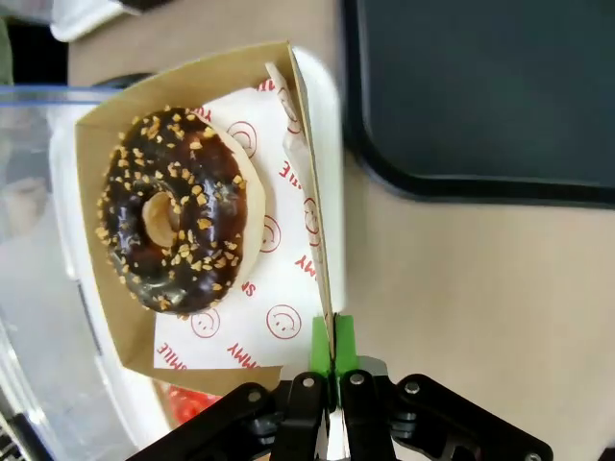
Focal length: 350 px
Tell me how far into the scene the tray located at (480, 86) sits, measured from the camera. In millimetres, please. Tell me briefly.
Estimated at 193 mm.
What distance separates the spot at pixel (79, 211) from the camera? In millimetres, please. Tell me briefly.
The depth is 326 mm.
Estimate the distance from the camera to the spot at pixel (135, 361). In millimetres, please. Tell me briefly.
I'd estimate 178 mm.
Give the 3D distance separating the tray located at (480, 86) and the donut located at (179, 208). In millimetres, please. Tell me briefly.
The distance is about 195 mm.
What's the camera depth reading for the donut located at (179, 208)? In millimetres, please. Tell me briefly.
It's roughly 128 mm from the lens.
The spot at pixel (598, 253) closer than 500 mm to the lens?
Yes
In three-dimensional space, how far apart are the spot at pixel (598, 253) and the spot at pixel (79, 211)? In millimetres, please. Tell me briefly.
Looks like 486 mm.
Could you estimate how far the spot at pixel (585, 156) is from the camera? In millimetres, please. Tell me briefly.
The depth is 180 mm.
